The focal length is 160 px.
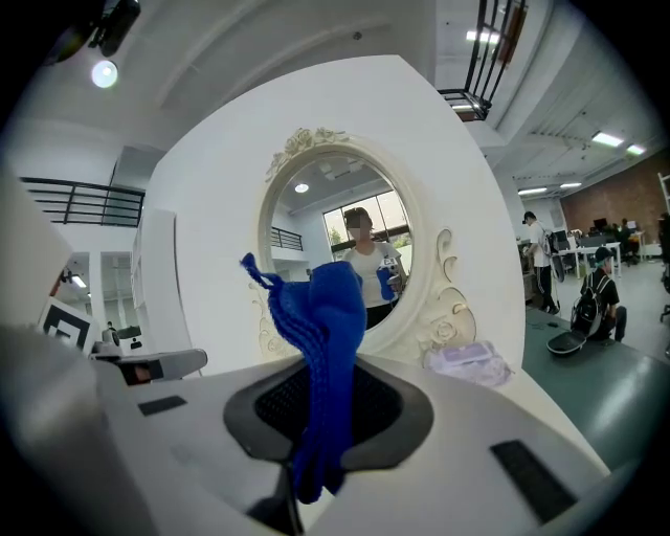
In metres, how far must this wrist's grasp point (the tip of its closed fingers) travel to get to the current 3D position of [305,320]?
0.029

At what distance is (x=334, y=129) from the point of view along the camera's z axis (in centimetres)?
37.7

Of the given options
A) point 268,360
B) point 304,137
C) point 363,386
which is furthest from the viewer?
point 268,360

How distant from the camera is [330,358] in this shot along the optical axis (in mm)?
79

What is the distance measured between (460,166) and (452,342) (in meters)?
0.438

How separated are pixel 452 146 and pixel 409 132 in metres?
0.124

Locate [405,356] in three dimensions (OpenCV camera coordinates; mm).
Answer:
(177, 212, 347)

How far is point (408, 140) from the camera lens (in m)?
0.329

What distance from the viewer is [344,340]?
0.084 metres

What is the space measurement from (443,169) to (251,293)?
67.8 centimetres

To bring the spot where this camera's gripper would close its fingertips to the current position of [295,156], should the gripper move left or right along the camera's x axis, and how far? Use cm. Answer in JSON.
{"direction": "left", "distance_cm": 11.6}

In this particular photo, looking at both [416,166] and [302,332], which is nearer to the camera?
[302,332]

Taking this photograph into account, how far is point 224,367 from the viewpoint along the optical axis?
62.4 centimetres

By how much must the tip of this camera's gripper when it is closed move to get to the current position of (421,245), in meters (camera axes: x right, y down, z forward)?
(0.197, -0.110, 0.211)

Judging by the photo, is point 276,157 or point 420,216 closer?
point 420,216

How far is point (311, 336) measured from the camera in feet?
0.287

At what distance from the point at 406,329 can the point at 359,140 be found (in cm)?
50.2

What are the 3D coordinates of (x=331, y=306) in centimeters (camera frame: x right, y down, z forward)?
(-0.2, 2.1, 9.1)

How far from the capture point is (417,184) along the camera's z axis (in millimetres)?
323

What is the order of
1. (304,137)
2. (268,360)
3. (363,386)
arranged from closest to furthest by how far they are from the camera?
(363,386) < (304,137) < (268,360)

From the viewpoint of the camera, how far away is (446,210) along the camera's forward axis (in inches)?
12.14

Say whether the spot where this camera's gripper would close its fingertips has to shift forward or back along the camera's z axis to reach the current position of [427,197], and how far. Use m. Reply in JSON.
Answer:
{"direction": "forward", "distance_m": 0.211}

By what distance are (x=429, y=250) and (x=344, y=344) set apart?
31.9 cm

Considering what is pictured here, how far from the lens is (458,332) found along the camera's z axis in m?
0.297

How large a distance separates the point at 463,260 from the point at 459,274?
0.035m

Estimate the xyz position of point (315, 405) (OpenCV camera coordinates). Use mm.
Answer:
(-10, 74, 72)

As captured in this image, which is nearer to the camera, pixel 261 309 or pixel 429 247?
pixel 429 247
